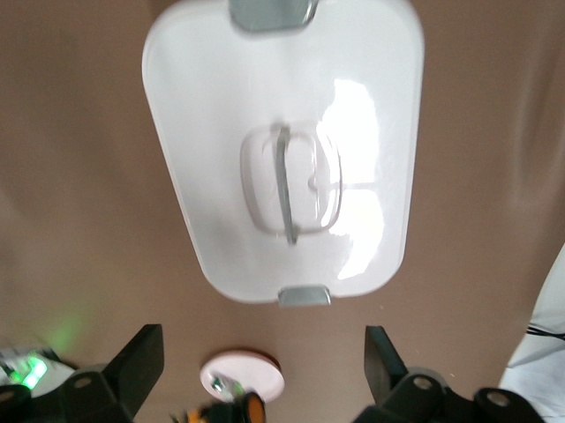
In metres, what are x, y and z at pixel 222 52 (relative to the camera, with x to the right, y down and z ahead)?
(-0.050, -0.131, 0.273)

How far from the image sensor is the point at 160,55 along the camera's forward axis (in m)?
0.28

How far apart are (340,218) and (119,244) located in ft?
1.30

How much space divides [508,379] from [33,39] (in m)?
1.07

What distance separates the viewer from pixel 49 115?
45.5 centimetres

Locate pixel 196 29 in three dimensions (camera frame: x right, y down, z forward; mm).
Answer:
(-69, -145, 264)

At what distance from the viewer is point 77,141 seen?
1.556 ft

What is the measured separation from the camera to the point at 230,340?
27.80 inches

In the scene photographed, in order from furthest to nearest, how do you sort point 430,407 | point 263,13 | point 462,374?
point 462,374 → point 263,13 → point 430,407

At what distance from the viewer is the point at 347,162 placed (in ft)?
1.08

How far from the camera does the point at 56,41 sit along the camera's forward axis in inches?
16.05

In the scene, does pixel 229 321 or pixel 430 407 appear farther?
pixel 229 321

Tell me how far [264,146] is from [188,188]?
0.293ft

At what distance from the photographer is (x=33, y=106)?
449 millimetres

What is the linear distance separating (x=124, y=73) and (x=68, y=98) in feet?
0.29

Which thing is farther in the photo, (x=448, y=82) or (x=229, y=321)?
(x=229, y=321)

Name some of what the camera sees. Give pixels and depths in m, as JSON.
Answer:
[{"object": "switch", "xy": [237, 374], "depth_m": 0.751}]

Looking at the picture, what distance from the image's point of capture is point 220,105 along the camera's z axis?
29.8 centimetres
